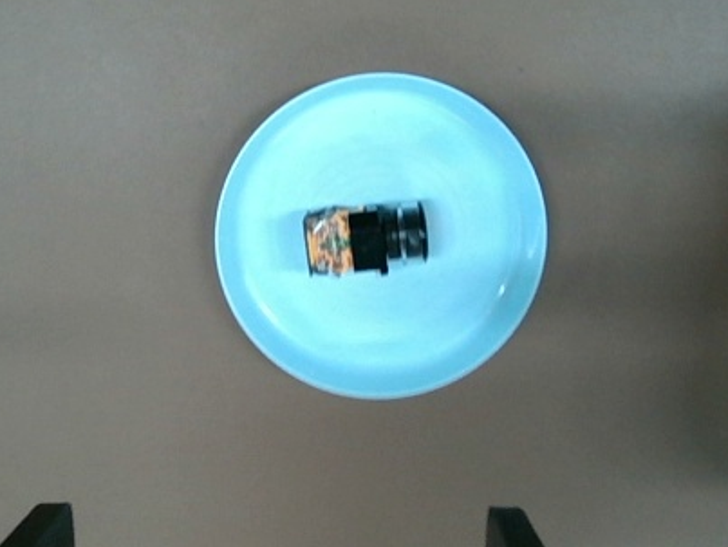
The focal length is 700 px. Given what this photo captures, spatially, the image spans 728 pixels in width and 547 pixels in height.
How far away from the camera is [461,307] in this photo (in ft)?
1.38

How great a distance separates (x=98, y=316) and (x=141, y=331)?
2.8 centimetres

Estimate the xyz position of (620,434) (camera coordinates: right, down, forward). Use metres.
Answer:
(0.162, 0.102, 0.452)

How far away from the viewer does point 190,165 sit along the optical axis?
1.307ft

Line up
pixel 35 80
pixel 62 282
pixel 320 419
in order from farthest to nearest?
pixel 320 419 → pixel 62 282 → pixel 35 80

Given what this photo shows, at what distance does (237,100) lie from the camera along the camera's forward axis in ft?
1.28

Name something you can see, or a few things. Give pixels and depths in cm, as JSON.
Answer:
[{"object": "switch", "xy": [367, 239], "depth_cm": 37.9}, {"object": "plate", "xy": [282, 320], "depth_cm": 41.6}]

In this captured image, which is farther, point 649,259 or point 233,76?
point 649,259

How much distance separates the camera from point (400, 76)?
1.220 feet

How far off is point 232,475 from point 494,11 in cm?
32.1

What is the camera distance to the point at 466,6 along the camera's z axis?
0.39 metres

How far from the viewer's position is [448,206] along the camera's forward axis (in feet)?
1.33

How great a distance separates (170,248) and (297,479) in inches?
6.67

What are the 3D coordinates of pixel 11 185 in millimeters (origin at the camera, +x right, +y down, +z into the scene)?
(-206, -52, 396)

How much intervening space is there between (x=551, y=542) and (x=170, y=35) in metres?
0.40

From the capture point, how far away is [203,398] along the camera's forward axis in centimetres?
43.4

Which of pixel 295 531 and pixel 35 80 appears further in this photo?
pixel 295 531

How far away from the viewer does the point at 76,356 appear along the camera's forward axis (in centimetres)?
42.4
